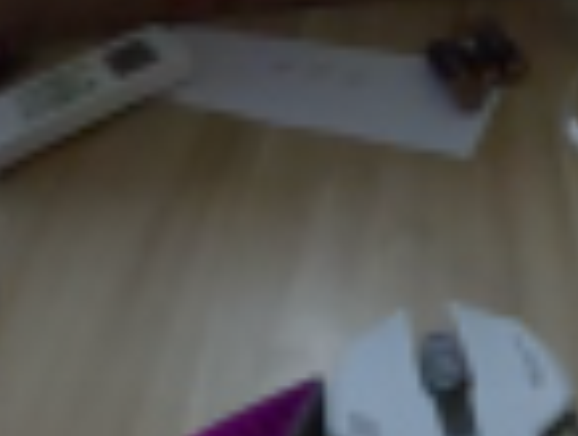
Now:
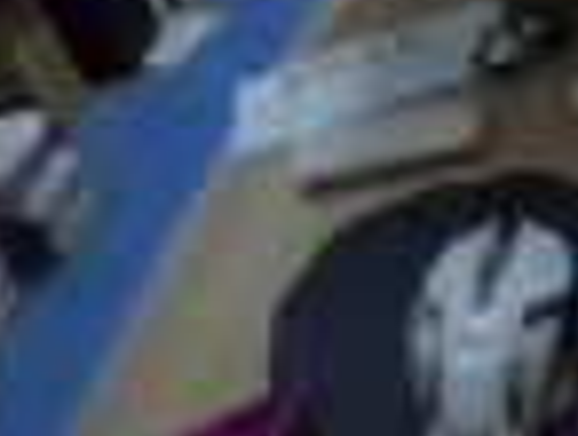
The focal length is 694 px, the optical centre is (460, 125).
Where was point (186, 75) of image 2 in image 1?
out of view
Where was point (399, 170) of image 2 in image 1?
out of view
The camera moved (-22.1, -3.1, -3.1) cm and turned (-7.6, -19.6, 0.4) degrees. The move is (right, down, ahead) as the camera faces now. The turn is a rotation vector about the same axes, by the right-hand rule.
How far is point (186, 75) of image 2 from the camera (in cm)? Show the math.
Match in image 1: out of view, so can't triangulate
Depth ≈ 200.7 cm
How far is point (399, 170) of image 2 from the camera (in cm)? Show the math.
Match in image 1: out of view, so can't triangulate
Depth ≈ 42.4 cm
